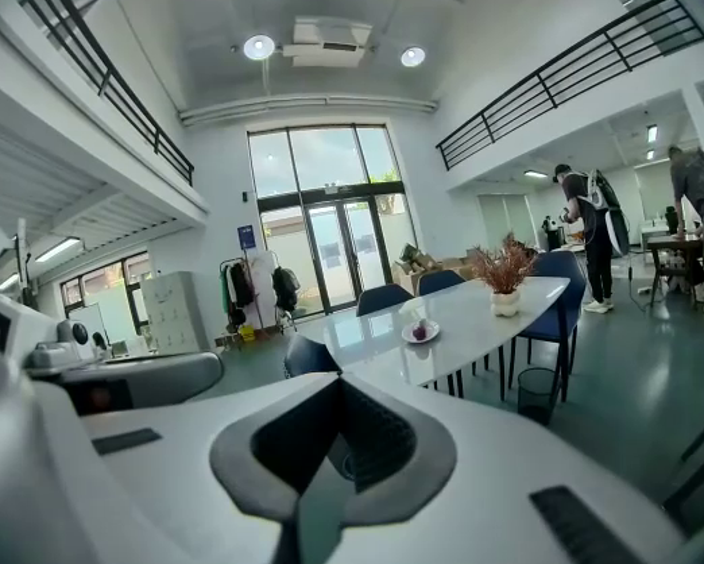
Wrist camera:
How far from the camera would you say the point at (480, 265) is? ~67.2 cm
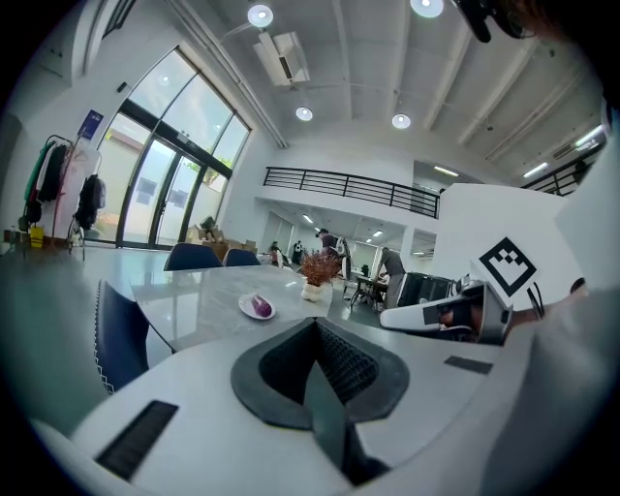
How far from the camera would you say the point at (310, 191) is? ~473.9 cm
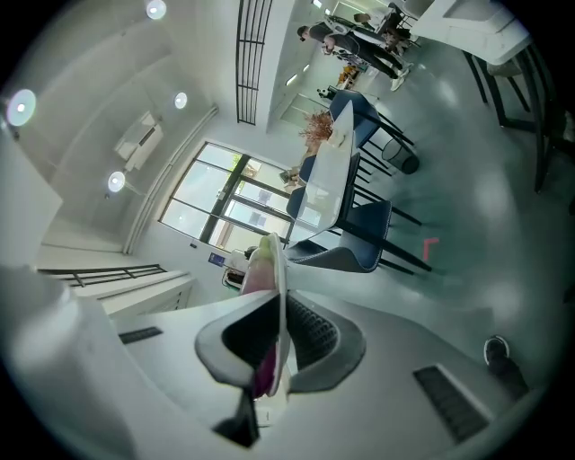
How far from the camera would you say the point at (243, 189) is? ~468.2 cm
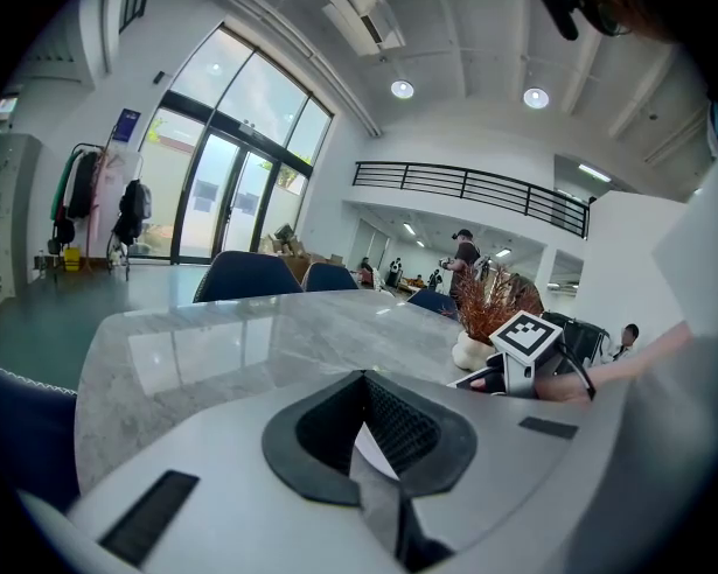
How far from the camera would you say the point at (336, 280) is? ~98.6 cm
